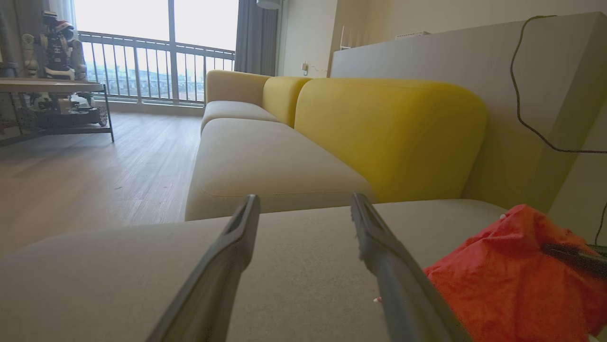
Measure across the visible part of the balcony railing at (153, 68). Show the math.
Actual size ≈ 85.1 cm
Opposite edges: (149, 101), (157, 40)
Size in pixels = sqrt((157 - 149)^2 + (101 - 40)^2) = 62 px
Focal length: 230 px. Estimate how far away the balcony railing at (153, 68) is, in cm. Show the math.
Depth = focal length * actual size / size in pixels = 230 * 85.1 / 62 = 315.7 cm
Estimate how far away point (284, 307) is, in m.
0.248
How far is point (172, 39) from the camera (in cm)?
320.8
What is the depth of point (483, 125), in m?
0.724
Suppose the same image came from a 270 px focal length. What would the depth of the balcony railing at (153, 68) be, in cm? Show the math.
Depth = focal length * actual size / size in pixels = 270 * 85.1 / 62 = 370.6 cm
